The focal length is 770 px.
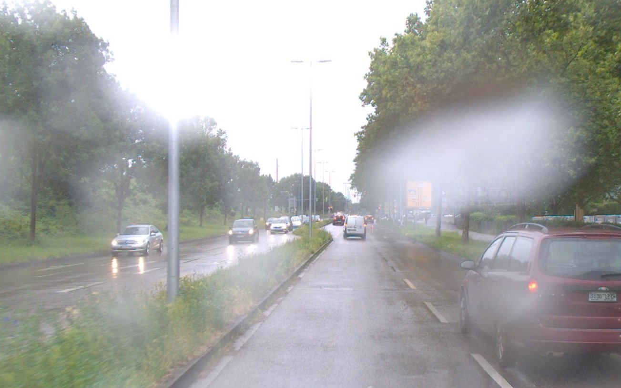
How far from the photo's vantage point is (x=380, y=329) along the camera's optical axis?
1081cm

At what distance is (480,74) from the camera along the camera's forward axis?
26.8 m

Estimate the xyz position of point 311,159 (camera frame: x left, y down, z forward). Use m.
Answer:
(-0.08, -1.88, 44.87)

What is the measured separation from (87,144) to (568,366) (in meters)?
35.8

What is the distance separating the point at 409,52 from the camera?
29285mm

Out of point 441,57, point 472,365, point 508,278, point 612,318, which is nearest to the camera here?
point 612,318

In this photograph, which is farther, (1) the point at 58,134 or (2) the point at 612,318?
(1) the point at 58,134

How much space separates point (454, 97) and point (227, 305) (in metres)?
18.9

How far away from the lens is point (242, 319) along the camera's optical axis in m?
10.6

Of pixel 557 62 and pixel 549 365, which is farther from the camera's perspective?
pixel 557 62

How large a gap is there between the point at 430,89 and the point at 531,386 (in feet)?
69.2

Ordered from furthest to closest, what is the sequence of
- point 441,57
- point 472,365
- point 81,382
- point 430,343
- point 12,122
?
point 12,122, point 441,57, point 430,343, point 472,365, point 81,382

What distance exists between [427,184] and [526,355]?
7184 cm

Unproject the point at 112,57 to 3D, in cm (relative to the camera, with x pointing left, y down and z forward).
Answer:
(1067, -705, 4295)

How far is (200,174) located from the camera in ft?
234

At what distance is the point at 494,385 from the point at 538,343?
0.55 meters

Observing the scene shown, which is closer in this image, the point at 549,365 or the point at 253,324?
the point at 549,365

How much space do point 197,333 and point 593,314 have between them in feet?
13.4

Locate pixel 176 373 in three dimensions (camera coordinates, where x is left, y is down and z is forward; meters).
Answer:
(1.19, 1.53, 6.91)

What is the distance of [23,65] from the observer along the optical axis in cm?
4230

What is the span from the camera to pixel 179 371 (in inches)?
275

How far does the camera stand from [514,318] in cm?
728

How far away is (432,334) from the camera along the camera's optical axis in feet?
33.3
